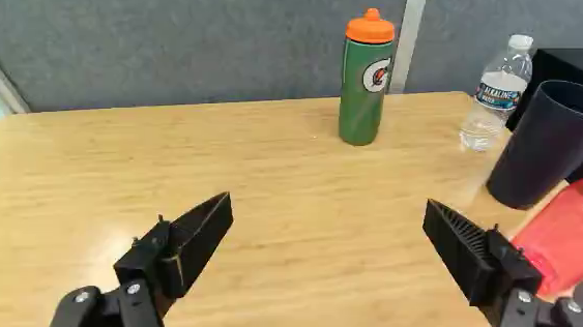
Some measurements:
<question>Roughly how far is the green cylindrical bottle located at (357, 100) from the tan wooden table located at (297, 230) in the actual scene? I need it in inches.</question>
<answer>8.6</answer>
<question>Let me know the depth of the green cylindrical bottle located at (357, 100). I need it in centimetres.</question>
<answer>40.4</answer>
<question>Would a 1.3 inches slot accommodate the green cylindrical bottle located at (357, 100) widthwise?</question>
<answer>no</answer>
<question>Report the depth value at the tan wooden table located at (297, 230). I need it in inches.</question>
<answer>13.0</answer>
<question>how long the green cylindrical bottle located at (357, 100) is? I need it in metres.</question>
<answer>0.220</answer>
